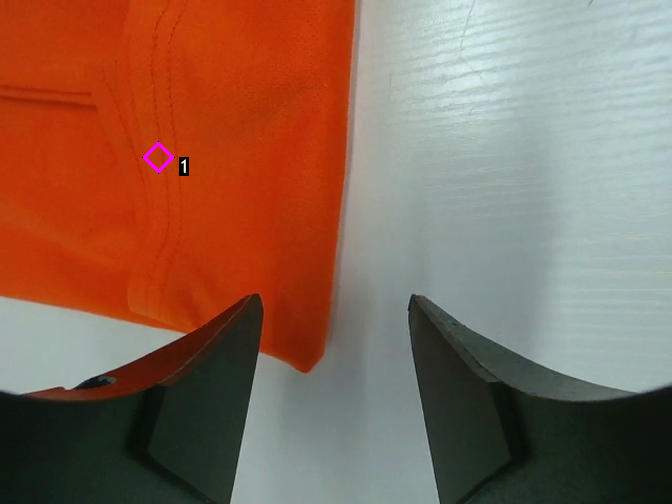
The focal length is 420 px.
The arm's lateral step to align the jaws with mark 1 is 8cm to the left.
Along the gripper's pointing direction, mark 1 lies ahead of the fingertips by 7cm.
